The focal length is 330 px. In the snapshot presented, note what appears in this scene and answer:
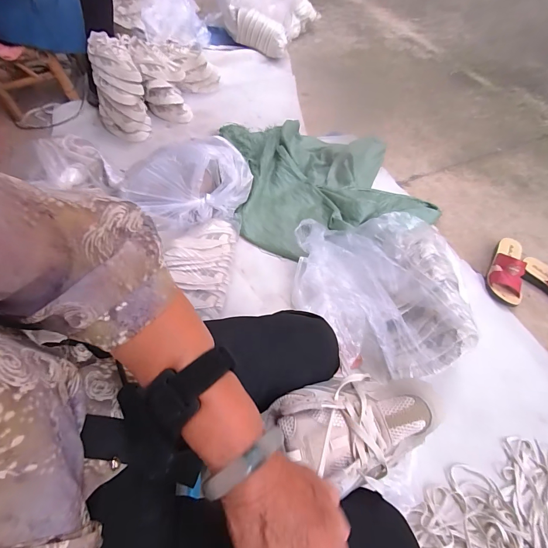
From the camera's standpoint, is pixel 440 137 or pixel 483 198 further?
pixel 440 137

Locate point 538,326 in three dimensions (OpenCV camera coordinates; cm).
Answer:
(72.8, 14.6, 89.6)

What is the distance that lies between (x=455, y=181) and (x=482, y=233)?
0.241 metres

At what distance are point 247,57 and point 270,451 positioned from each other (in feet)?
5.966

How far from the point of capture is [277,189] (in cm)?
111.9

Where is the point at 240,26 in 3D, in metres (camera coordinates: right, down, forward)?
(-0.166, -1.242, 1.634)

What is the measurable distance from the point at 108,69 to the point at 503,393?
1.560 m

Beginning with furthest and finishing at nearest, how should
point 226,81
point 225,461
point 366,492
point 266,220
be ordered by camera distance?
point 226,81 → point 266,220 → point 366,492 → point 225,461

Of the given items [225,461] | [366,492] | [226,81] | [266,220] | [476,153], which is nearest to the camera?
[225,461]

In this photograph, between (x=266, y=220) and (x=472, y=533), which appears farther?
(x=266, y=220)

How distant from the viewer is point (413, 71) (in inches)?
64.38

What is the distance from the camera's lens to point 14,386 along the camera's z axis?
162 mm

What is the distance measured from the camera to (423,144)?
1291 mm

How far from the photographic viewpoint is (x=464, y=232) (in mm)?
1054

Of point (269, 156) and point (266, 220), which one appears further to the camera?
point (269, 156)

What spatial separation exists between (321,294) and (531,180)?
105.9cm

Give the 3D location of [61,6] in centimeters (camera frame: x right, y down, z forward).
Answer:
(-77.1, -96.8, 117.9)

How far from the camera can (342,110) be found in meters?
1.447

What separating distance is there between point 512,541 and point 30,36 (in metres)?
1.977

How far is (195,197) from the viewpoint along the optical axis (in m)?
0.867

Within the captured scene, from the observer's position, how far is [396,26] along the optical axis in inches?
77.49

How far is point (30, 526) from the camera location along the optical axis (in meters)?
0.158

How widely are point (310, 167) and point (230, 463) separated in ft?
3.543
